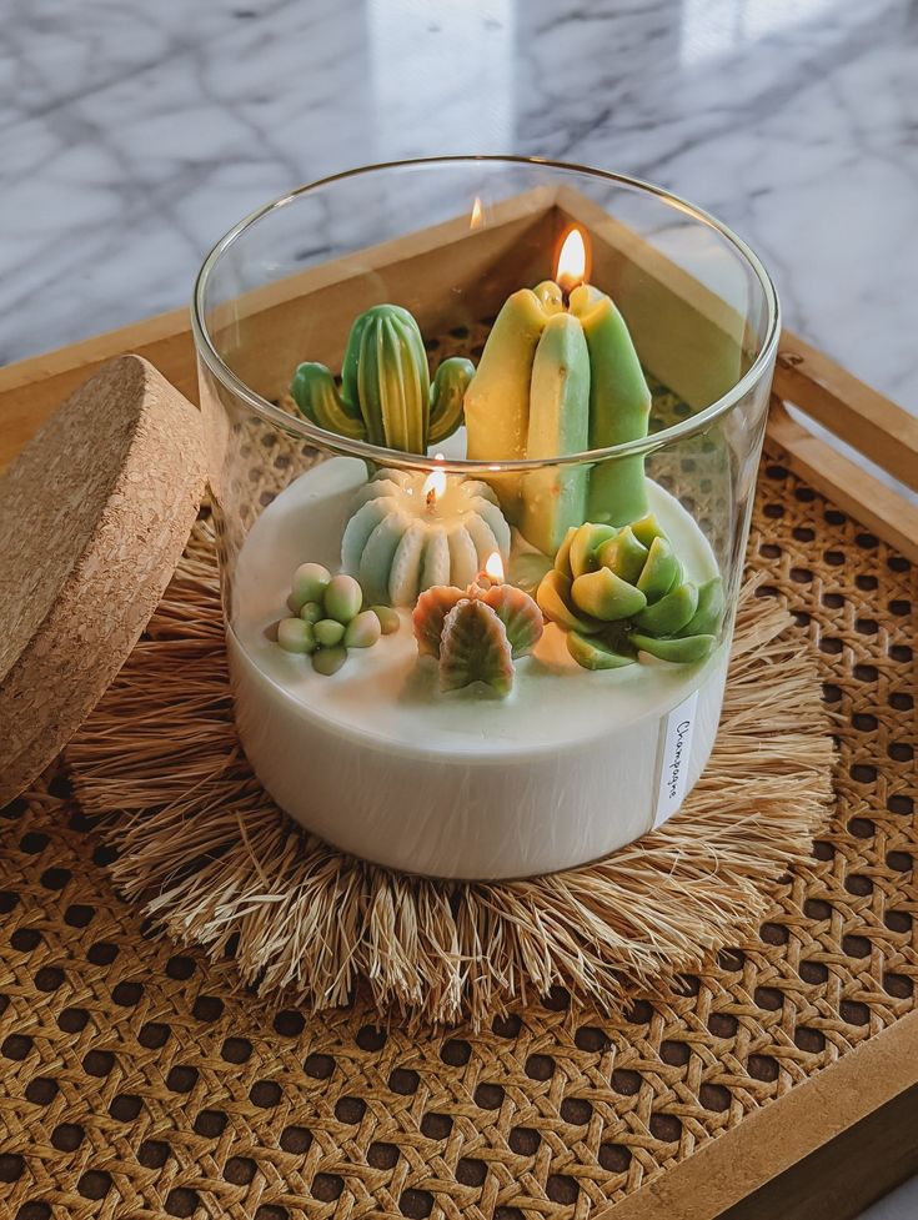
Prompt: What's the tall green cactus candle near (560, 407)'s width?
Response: 4.2 centimeters, roughly.

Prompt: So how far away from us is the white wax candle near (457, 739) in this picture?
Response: Roughly 51.4 centimeters from the viewpoint.

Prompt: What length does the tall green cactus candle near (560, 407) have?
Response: Roughly 7.0 centimeters at its longest.

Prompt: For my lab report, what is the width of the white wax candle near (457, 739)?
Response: That'd be about 10.9 centimeters.

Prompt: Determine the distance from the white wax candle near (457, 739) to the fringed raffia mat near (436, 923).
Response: Around 5.2 centimeters.

